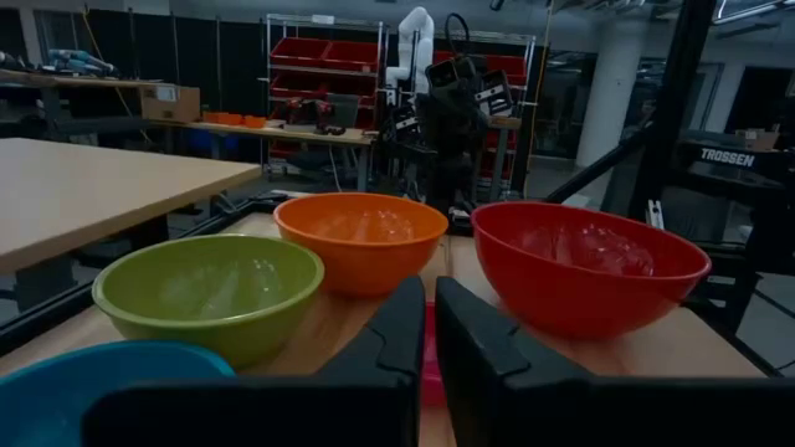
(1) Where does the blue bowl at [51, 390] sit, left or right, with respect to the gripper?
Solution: left
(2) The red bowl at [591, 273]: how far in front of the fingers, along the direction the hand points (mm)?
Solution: 234 millimeters in the pointing direction.
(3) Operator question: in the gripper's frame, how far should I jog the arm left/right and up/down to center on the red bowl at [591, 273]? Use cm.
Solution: Aligning the claw with the red bowl at [591, 273] in the gripper's frame takes 16.4 centimeters right and 10.9 centimeters down.
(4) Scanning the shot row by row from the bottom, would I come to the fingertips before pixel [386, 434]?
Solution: No.
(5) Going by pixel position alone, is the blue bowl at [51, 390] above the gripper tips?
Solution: No.
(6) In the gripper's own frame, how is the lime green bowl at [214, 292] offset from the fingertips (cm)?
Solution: Go 20.6 centimeters left, 15.1 centimeters down and 27.2 centimeters forward.
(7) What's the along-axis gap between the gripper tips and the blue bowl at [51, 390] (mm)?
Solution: I'd say 99 millimeters.
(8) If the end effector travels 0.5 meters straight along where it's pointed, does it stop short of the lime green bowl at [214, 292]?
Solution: No.
